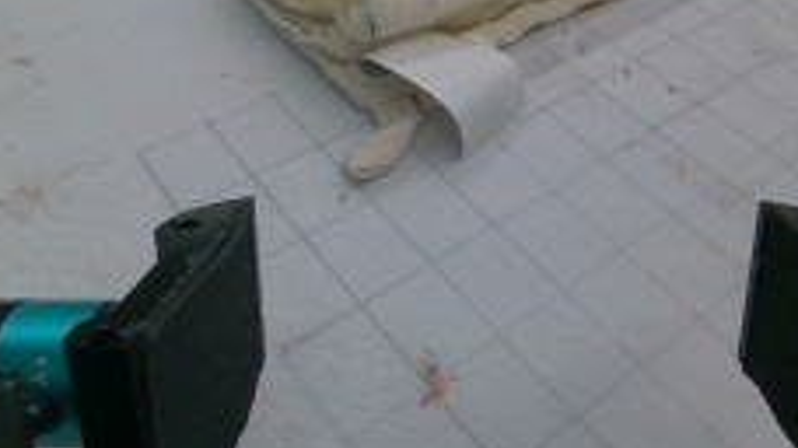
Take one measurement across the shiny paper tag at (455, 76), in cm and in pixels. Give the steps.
Physical size: about 3.3 cm
Endpoints: (418, 39), (505, 125)
Size in the image = sqrt((505 - 418)^2 + (125 - 39)^2) = 122 px
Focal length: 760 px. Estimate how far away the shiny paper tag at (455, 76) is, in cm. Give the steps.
Depth = focal length * physical size / size in the image = 760 * 3.3 / 122 = 20.6 cm
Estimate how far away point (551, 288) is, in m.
0.174
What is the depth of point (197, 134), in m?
0.200
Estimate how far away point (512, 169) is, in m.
0.199
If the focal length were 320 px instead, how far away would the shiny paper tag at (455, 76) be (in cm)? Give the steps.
Depth = focal length * physical size / size in the image = 320 * 3.3 / 122 = 8.7 cm
